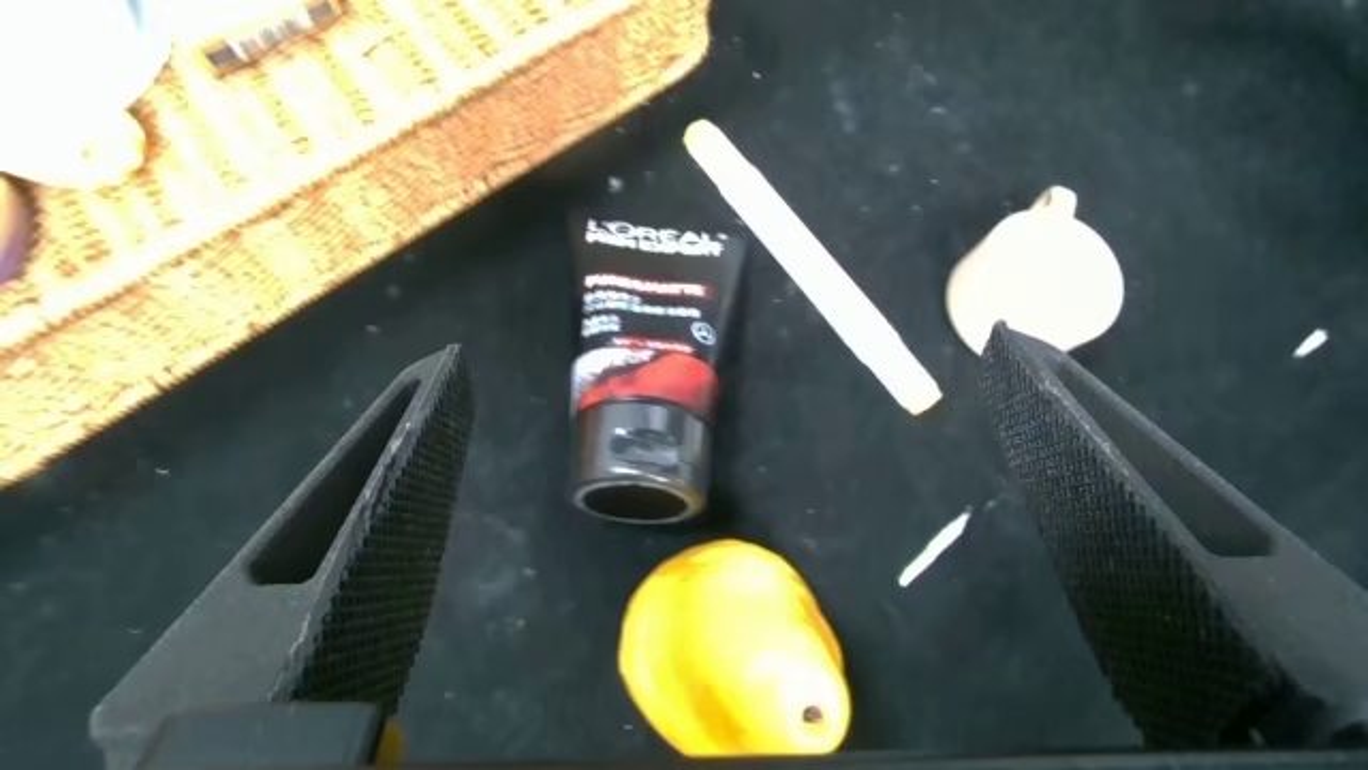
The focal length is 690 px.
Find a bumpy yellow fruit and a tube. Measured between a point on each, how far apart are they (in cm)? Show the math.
Bumpy yellow fruit: pixel (729, 653), depth ≈ 18.9 cm
Tube: pixel (657, 274), depth ≈ 26.8 cm
Offset in the image plane ≈ 11.8 cm
Depth offset = 26.8 - 18.9 = 7.9 cm
Total distance = √(offset in the image plane² + depth offset²) = √(11.8² + 7.9²) = 14.2 cm
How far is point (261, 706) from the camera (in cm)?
6.1
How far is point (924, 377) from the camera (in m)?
0.29
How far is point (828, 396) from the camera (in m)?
0.28
